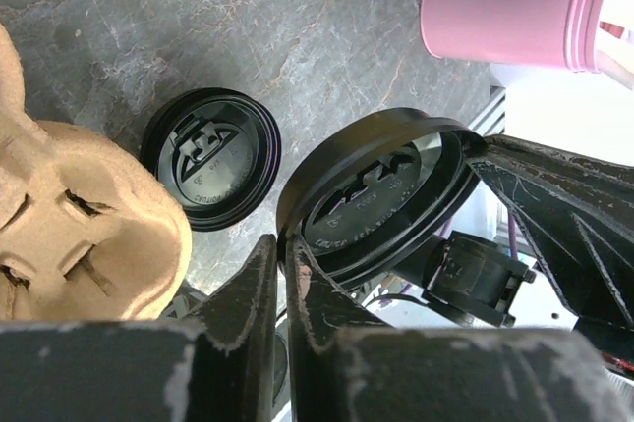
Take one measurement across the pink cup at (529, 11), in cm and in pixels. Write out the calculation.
True span ≈ 15.2 cm
Opposite edges: (421, 11), (600, 11)
Span in pixels = 600 − 421 = 179 px
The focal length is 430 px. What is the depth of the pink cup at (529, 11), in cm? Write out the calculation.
Depth = focal length × true span / span in pixels = 430 × 15.2 / 179 = 36.5 cm
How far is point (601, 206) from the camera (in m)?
0.129
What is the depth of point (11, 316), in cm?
18.4
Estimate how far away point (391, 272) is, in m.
0.495
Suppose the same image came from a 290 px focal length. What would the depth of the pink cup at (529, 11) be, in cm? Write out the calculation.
Depth = focal length × true span / span in pixels = 290 × 15.2 / 179 = 24.6 cm
